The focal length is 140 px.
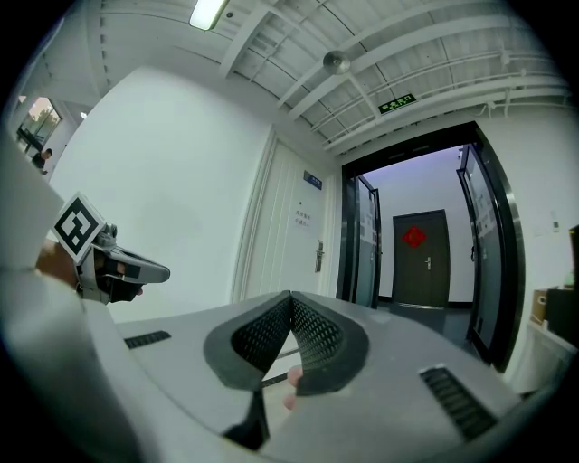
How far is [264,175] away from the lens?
42.09 inches

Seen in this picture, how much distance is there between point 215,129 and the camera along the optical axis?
835 mm

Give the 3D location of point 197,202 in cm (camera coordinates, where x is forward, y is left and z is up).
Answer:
(74.4, 57.8, 15.9)

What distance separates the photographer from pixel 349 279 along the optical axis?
4.833 ft

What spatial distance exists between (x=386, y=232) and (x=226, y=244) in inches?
156.00

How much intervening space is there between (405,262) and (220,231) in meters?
3.917

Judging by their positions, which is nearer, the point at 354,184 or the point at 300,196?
the point at 300,196

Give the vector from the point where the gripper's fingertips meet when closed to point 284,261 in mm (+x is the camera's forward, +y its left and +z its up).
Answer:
(1027, 49, -235)

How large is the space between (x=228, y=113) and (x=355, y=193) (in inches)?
69.10

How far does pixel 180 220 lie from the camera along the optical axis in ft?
2.199

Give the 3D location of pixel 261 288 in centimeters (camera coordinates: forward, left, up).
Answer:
(95.9, 22.5, -45.8)

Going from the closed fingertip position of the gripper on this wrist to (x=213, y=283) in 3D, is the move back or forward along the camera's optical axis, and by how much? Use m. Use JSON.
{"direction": "forward", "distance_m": 0.642}

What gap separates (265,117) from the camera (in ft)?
3.769

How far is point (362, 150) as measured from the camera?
1.729 meters

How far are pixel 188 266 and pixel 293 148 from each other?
140.5cm

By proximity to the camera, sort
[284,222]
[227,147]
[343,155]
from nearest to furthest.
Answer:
[227,147], [284,222], [343,155]

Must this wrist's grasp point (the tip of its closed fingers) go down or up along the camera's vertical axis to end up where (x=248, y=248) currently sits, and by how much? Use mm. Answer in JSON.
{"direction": "down", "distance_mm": 88}

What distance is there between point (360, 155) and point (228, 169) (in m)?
1.801

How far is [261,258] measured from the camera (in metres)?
1.002

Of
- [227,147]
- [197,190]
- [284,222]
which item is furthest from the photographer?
[284,222]

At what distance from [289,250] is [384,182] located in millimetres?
4195

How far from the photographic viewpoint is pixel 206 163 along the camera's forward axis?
0.791m

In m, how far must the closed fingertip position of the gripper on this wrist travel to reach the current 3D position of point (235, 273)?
0.836

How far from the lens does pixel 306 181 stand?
1424 millimetres

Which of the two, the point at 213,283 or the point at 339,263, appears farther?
the point at 339,263

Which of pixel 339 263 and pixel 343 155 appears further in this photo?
pixel 343 155

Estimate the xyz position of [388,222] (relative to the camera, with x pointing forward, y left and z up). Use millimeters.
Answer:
(3369, -2735, 137)
